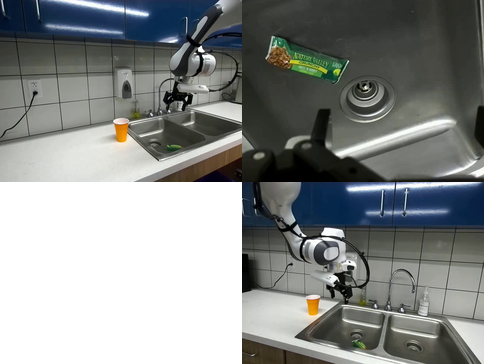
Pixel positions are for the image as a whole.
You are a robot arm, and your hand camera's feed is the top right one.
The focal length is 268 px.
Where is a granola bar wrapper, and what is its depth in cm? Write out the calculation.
Pixel: (307, 61)
Endpoints: (269, 48), (342, 73)
Span in pixels = sqrt((342 - 269)^2 + (73 - 48)^2) = 77 px
True span ≈ 13.0 cm
Depth = focal length * true span / span in pixels = 268 * 13.0 / 77 = 45.2 cm
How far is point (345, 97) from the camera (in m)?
0.543
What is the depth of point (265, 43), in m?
0.449
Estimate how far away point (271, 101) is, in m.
0.515
